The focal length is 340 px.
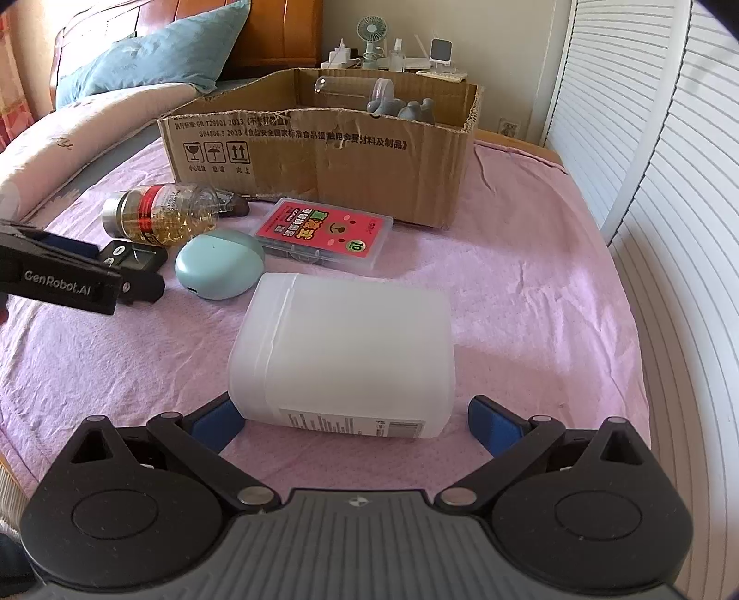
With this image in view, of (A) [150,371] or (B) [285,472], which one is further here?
(A) [150,371]

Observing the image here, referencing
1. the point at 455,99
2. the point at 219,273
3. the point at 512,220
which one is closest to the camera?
the point at 219,273

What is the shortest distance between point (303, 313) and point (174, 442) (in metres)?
0.075

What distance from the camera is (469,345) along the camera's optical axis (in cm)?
17.6

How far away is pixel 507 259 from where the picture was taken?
22.2cm

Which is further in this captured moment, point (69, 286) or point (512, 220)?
point (512, 220)

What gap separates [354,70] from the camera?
359mm

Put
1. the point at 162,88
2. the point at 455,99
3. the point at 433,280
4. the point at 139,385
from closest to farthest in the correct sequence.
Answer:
the point at 139,385, the point at 433,280, the point at 455,99, the point at 162,88

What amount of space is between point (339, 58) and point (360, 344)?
1.136m

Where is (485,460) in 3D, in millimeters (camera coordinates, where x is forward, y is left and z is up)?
(135, -55, -63)

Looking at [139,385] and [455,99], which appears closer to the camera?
[139,385]

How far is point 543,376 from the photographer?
0.162 meters

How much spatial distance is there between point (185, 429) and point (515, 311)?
0.596 ft

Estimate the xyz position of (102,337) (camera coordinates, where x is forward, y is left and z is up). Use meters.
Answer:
(0.172, 0.161, -0.013)

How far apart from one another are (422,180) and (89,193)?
0.384m

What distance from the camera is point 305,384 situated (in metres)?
0.120

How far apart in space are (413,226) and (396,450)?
16.0cm

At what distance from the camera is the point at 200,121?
0.703 feet

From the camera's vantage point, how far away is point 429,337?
5.06 inches

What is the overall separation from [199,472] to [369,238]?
0.180 meters

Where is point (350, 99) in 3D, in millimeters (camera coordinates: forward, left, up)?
(365, 11, 268)

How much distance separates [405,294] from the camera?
5.59 inches

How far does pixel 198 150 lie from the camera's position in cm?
23.6
